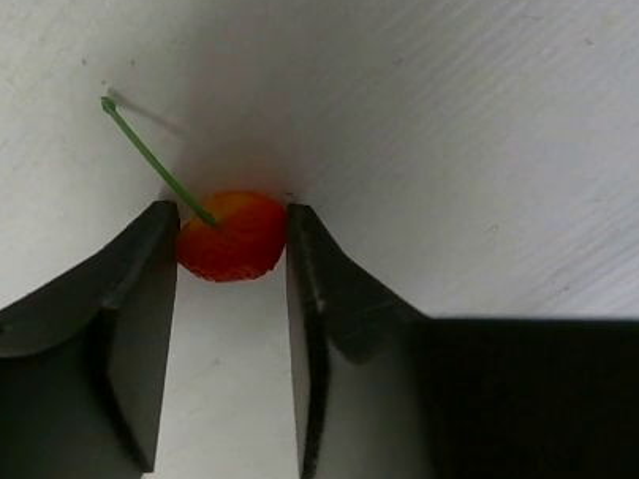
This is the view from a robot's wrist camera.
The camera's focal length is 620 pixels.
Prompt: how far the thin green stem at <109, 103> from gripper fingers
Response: Approx. 0.041 metres

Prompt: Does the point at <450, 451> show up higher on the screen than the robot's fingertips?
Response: No

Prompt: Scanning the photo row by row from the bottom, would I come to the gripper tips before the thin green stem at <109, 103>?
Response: Yes

